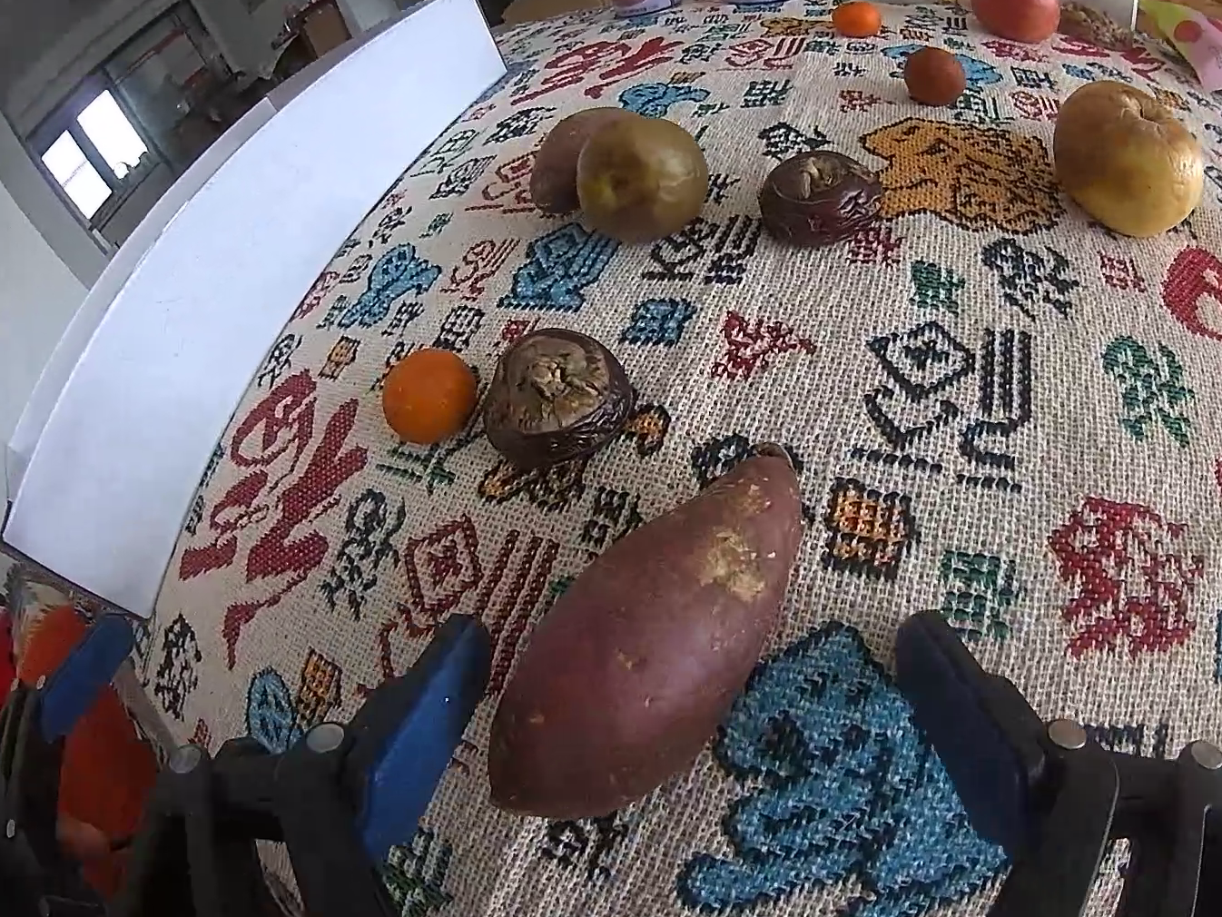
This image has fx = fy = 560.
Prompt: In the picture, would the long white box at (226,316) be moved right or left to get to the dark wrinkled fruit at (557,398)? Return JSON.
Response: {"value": "right"}

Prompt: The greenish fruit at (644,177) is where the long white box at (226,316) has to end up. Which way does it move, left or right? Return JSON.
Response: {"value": "right"}

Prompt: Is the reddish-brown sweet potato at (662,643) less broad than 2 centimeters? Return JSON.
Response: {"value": false}

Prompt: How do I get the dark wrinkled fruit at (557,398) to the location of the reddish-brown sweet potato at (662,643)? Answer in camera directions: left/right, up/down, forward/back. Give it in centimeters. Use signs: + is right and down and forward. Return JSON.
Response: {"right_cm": 2.9, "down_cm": 4.9, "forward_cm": -4.7}

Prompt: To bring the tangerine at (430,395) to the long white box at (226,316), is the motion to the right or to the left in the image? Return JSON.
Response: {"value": "left"}

